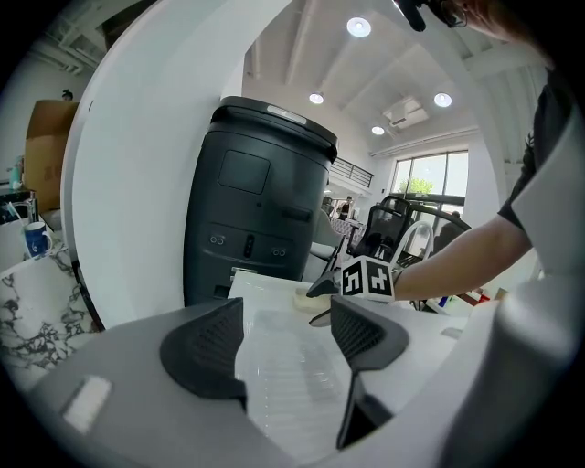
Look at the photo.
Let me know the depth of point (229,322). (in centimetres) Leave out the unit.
7.0
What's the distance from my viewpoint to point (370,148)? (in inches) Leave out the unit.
244.7
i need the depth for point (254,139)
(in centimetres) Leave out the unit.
39.6
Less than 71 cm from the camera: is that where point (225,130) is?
Yes
